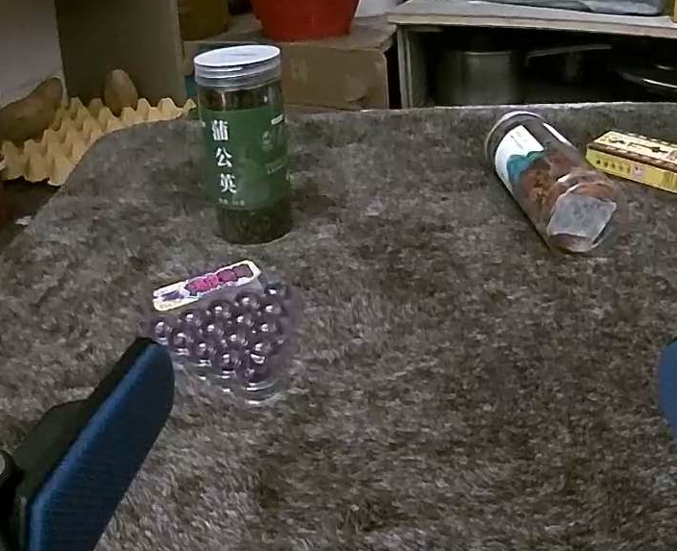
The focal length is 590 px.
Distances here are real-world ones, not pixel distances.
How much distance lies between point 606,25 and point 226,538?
88.3 centimetres

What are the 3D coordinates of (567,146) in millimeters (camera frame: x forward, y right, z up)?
(385, 159, 88)

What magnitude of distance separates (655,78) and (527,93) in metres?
0.27

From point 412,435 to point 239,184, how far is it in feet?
0.70

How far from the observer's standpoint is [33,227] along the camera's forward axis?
45.2cm

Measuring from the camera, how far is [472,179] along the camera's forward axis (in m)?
0.47

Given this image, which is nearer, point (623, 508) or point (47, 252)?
point (623, 508)

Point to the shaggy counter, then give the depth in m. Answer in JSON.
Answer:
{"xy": [462, 479], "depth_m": 0.232}

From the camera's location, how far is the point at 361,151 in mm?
530

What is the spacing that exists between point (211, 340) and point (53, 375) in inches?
3.73

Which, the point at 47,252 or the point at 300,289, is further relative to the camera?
the point at 47,252

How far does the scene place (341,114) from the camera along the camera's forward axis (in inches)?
23.07

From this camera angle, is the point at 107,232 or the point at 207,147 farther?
the point at 107,232

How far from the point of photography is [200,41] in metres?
0.93

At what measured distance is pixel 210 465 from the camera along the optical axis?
249 millimetres

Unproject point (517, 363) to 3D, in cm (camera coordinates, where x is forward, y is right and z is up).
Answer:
(28.4, 8.7, -4.6)

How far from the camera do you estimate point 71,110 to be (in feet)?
3.02

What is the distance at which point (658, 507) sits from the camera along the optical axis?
0.656ft
